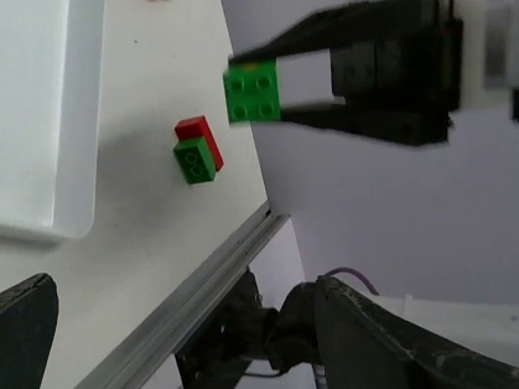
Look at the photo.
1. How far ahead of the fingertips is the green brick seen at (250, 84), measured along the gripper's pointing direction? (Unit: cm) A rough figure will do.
16 cm
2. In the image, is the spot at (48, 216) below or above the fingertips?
Above
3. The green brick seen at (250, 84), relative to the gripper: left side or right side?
Right
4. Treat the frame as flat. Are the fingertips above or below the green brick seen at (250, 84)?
Below
